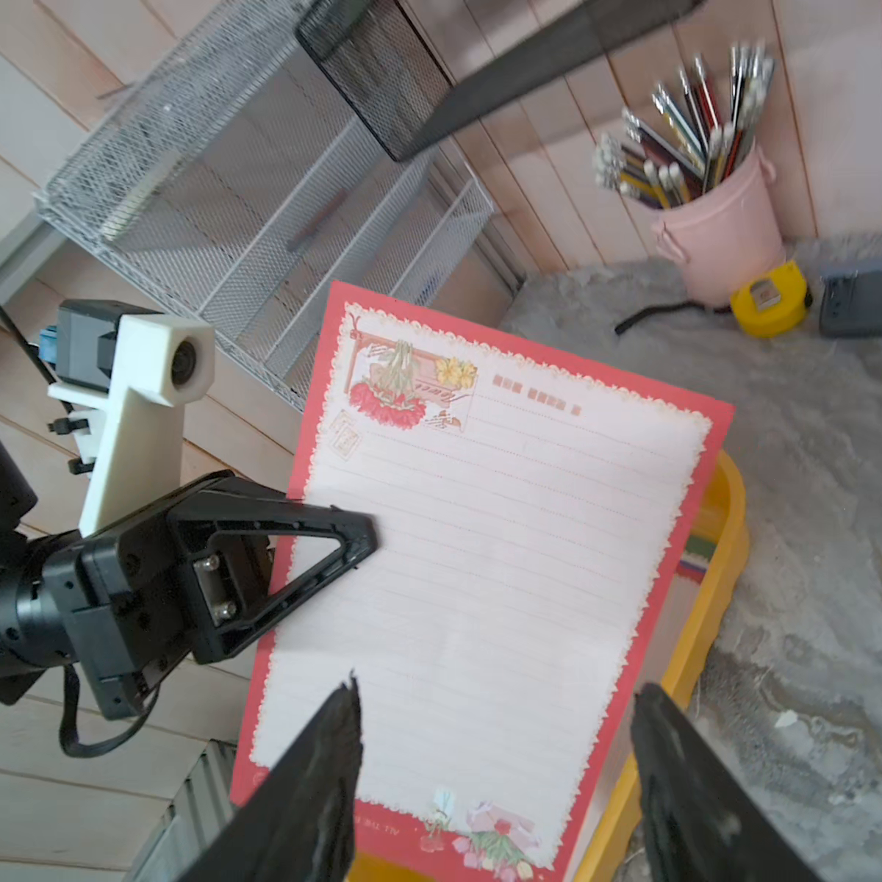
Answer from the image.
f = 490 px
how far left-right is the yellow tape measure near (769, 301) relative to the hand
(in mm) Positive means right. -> 229
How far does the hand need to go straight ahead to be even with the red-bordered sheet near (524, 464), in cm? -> 10.6
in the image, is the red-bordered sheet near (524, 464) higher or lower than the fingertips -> higher
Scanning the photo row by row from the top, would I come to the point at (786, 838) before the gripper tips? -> no
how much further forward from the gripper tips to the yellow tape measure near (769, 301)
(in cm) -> 36.4
